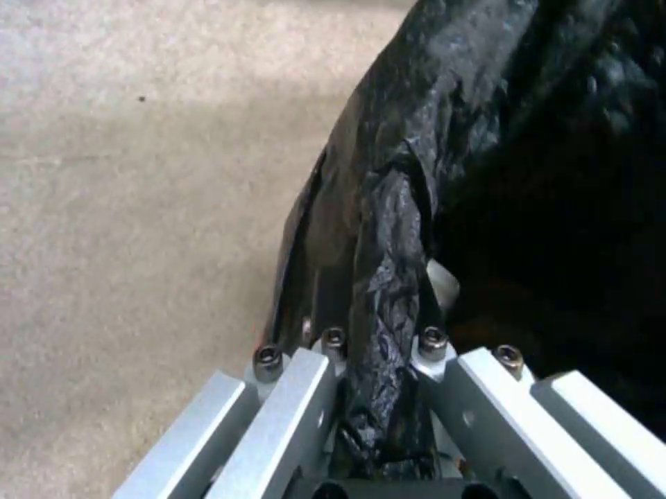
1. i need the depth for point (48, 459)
The depth is 22.9 centimeters.
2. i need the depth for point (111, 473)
The depth is 24.3 centimeters.
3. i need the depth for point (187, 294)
The depth is 29.5 centimeters.
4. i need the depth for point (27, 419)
The depth is 22.9 centimeters.
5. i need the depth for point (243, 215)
The depth is 33.6 centimeters.
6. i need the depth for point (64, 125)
The depth is 28.0 centimeters.
